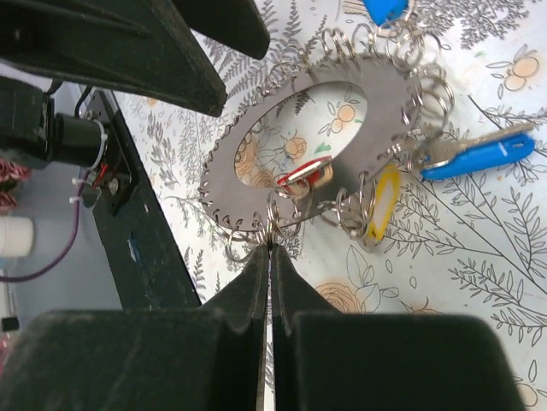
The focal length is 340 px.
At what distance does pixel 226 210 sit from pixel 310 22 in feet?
0.525

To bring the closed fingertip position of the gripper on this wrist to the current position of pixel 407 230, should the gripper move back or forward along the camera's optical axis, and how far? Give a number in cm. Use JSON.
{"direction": "forward", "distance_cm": 3.7}

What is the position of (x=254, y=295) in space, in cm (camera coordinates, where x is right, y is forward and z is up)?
(-0.5, 8.8, -2.3)

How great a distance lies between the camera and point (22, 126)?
346mm

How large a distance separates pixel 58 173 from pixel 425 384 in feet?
2.225

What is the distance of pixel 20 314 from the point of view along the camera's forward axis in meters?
0.653

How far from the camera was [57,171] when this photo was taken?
1.915 ft

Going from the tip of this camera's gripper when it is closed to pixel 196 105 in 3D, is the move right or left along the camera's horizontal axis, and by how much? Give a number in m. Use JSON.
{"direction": "left", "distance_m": 0.029}

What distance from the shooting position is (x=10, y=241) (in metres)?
0.610

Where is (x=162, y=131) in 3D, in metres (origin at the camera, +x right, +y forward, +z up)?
(-0.120, 0.363, 0.084)

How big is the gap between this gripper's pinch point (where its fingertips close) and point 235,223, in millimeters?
31

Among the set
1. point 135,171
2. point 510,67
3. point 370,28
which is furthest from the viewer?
point 135,171

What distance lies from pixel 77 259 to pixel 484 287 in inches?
20.19

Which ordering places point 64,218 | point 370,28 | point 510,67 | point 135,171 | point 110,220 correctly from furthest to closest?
point 64,218 → point 110,220 → point 135,171 → point 370,28 → point 510,67

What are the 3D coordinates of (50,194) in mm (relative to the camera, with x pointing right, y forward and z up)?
(-400, 597, 26)

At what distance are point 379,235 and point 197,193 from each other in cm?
18.0

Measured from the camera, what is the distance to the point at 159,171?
1.179 ft

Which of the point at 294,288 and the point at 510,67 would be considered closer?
the point at 294,288

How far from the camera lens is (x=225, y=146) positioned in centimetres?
23.3

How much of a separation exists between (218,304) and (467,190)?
0.478 feet

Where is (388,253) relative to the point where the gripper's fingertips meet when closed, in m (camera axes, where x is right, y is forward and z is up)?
(0.067, 0.043, -0.006)

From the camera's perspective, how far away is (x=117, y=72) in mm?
125

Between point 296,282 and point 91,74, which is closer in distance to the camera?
point 296,282

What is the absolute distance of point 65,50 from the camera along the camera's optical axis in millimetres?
122

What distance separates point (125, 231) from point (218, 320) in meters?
0.403

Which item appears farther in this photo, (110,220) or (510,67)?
(110,220)

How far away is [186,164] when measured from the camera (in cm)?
32.9
